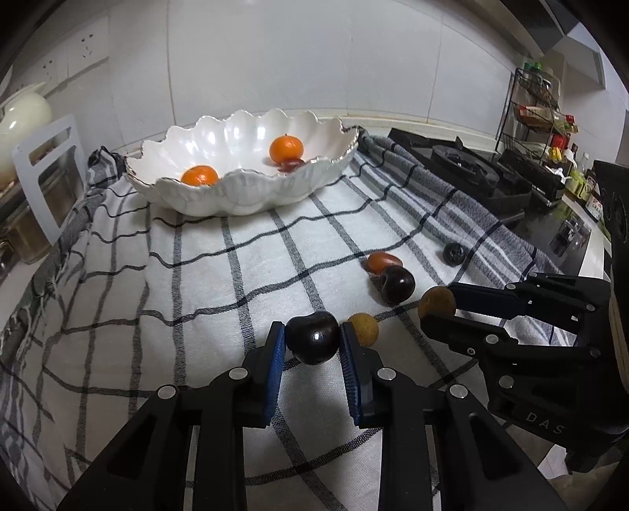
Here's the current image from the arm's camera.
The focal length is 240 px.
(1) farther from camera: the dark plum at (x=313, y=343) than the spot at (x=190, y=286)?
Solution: Nope
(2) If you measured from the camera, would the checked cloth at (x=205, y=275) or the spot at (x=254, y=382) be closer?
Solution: Should be the spot at (x=254, y=382).
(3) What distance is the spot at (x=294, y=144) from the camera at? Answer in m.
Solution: Depth: 0.292m.
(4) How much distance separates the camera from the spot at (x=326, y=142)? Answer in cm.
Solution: Close to 31.5cm.
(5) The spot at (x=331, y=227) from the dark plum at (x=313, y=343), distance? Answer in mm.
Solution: It comes to 146mm.
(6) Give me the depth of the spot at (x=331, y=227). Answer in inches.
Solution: Depth: 9.3in.
